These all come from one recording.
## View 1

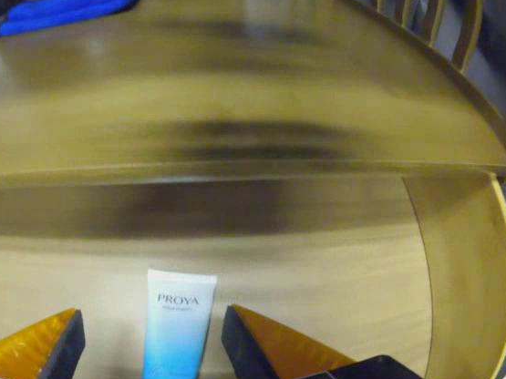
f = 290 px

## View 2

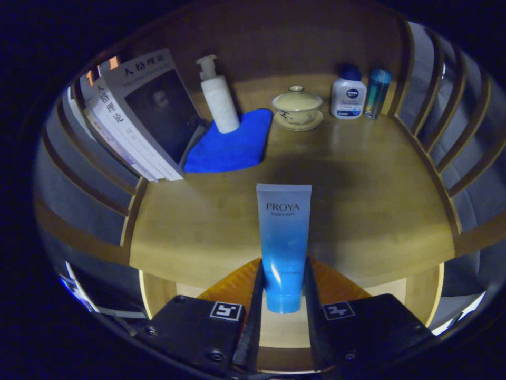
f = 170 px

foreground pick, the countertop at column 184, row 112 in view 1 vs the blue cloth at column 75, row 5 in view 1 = countertop
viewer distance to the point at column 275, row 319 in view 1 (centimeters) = 18.3
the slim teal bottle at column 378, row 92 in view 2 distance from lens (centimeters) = 19.0
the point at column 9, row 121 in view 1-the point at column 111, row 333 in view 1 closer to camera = point at column 9, row 121 in view 1
